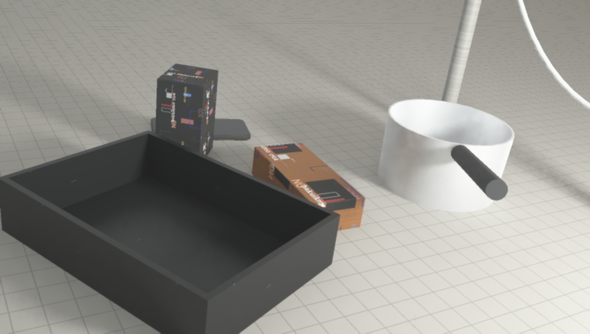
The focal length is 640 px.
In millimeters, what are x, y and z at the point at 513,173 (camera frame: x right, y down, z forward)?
(333, 10, 970)

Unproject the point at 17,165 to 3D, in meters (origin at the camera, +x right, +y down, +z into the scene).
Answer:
(-0.347, -0.002, 0.797)

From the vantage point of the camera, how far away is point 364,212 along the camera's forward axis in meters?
0.797

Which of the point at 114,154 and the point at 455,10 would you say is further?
the point at 455,10

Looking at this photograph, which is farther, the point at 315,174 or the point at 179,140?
the point at 179,140

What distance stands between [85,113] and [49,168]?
1.042 ft

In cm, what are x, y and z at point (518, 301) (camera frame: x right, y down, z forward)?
(23.2, 14.0, 66.1)

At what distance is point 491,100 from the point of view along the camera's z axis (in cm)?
130.6

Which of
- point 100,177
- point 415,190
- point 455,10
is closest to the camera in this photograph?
point 100,177

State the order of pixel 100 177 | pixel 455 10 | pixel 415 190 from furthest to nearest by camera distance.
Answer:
pixel 455 10, pixel 415 190, pixel 100 177

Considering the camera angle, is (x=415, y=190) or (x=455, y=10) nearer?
(x=415, y=190)

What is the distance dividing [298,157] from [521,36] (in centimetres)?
139.5

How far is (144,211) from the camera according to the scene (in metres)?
0.727

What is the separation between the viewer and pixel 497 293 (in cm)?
67.0

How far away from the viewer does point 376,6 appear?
2.128m

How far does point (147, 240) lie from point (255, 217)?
0.399 ft

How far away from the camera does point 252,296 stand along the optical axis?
56.0cm

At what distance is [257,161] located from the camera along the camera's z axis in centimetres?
83.4

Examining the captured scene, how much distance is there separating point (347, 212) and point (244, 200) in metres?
0.121

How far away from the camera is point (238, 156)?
2.957 feet

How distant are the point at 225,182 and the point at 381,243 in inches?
7.61

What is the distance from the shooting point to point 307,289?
0.634m

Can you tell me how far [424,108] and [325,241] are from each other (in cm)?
37.1
